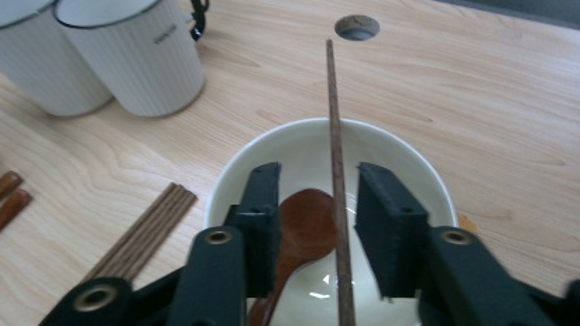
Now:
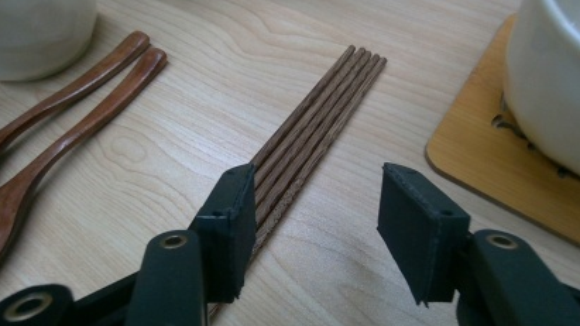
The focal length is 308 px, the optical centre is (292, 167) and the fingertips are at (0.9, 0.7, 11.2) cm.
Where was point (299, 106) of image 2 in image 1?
[117, 243]
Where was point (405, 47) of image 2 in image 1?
[217, 180]
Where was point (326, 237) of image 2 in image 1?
out of view
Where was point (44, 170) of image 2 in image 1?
out of view
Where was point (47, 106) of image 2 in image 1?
out of view
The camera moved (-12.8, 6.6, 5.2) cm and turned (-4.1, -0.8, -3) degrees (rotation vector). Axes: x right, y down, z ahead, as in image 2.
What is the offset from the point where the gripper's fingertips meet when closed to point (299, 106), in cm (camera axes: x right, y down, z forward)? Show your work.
Match in image 1: (117, 243)
Lens distortion: small
With the camera's turn undone = (117, 243) rotated by (4.1, 0.8, 3) degrees = (122, 211)
Parallax in x = 122 − 299 = -177 px
Pixels from centre = 122 − 292 = -170 px
Depth = (focal length × move right − pixels from centre × move ahead) / parallax = (308 × (-12.8) − (-170) × 5.2) / (-177) = (-3942.4 − (-884)) / (-177) = -3058.4 / (-177) = 17.3 cm
Right of the camera = (x − centre x) × depth / focal length = (299 − 292) × 17.3 / 308 = 0.4 cm
Down from the camera = (y − centre y) × depth / focal length = (106 − 167) × 17.3 / 308 = -3.4 cm
Offset = (right, down, depth) − fingertips = (0.4, -3.4, 17.3) − (0.9, 0.7, 11.2) = (-0.5, -4.1, 6.1) cm
Between the fingers? no
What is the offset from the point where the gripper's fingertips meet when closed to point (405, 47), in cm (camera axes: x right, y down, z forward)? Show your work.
Match in image 1: (217, 180)
Lens distortion: small
With the camera's turn undone = (217, 180) rotated by (4.1, 0.8, 3) degrees = (222, 154)
Parallax in x = 222 − 405 = -183 px
Pixels from centre = 222 − 292 = -70 px
Depth = (focal length × move right − pixels from centre × move ahead) / parallax = (308 × (-12.8) − (-70) × 5.2) / (-183) = (-3942.4 − (-364)) / (-183) = -3578.4 / (-183) = 19.6 cm
Right of the camera = (x − centre x) × depth / focal length = (405 − 292) × 19.6 / 308 = 7.2 cm
Down from the camera = (y − centre y) × depth / focal length = (47 − 167) × 19.6 / 308 = -7.6 cm
Offset = (right, down, depth) − fingertips = (7.2, -7.6, 19.6) − (0.9, 0.7, 11.2) = (6.3, -8.3, 8.4) cm
Between the fingers? no
